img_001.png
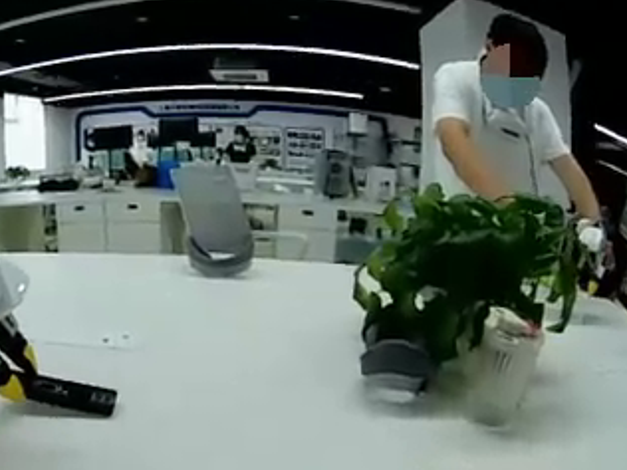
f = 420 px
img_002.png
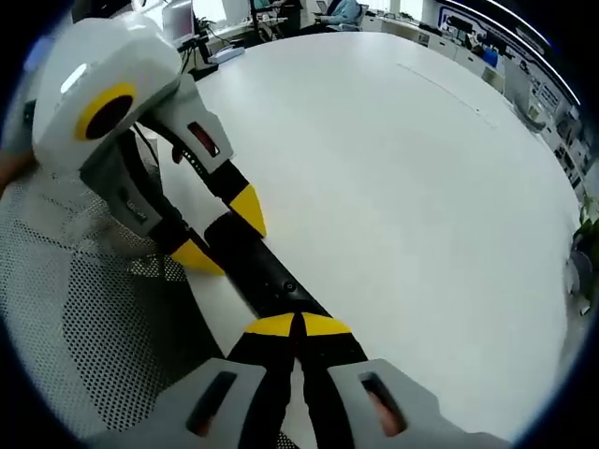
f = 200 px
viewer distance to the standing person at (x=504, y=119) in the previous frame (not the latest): 1.2 meters
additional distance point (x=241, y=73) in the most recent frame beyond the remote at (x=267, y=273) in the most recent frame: 0.2 meters
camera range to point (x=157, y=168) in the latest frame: 0.2 meters
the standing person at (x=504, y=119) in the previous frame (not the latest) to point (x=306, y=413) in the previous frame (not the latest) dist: 1.1 meters
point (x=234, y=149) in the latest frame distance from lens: 0.2 meters
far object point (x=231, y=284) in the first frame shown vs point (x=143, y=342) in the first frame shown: Point (x=231, y=284) in the first frame shown
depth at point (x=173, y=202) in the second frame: 0.2 meters
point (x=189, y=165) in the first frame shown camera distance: 1.7 meters
